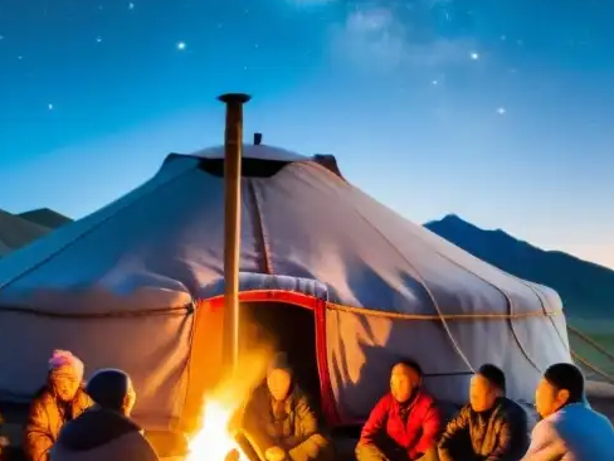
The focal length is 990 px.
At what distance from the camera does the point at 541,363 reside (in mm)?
9547

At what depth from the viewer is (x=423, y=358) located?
8.44 m

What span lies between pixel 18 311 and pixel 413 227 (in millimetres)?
4197

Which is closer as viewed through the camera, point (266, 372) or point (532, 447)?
point (532, 447)

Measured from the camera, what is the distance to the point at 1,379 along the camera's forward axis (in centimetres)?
820

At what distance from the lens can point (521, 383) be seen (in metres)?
9.21

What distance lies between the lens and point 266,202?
9.36 m

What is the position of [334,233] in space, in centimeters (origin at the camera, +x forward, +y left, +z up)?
(924, -25, -3)

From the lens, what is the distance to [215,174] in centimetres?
986

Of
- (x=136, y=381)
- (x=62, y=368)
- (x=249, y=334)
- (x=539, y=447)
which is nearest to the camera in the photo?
(x=539, y=447)

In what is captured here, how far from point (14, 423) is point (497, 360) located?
4.25 meters

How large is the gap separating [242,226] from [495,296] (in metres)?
2.37

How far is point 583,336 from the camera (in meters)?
10.3

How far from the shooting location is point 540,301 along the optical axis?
9649 millimetres

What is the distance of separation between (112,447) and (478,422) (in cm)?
299

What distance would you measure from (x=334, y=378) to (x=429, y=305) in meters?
1.14

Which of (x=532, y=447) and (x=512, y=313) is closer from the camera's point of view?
(x=532, y=447)

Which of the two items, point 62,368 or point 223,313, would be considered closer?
point 62,368

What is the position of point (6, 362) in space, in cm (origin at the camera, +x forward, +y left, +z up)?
(823, 255, -112)

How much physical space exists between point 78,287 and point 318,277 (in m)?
2.03

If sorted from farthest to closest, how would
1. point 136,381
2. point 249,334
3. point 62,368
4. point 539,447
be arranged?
1. point 249,334
2. point 136,381
3. point 62,368
4. point 539,447

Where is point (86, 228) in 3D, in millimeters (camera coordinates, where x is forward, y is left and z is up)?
(9472, 2142, 17)

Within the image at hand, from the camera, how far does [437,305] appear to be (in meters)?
8.52
